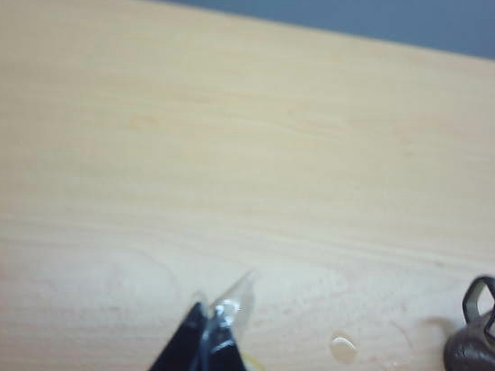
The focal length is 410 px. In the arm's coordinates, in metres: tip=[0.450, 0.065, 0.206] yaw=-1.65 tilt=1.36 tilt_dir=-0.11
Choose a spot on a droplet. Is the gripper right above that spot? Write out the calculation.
Droplet: at (343, 348)
Where the gripper would land: below the image
Gap right in the image ≈ 0.097 m
Gap up in the image ≈ 0.070 m
Image right, in the arm's axes = (cos(yaw), sin(yaw)) = (cos(-1.65), sin(-1.65)) = (-0.079, -0.997)
Image up, in the arm's axes = (-sin(yaw), cos(yaw)) = (0.997, -0.079)
Move = gap right × image right + gap up × image up = 0.097 × (-0.079, -0.997) + 0.070 × (0.997, -0.079) = (0.062, -0.102) m
Goal = tip + move = (0.450, 0.065) + (0.062, -0.102) = (0.512, -0.037) m
Length of the move = √(0.062² + (-0.102)²) = 0.119 m
Lined up (within 0.02 m)? 0.119 ≥ 0.02, so no
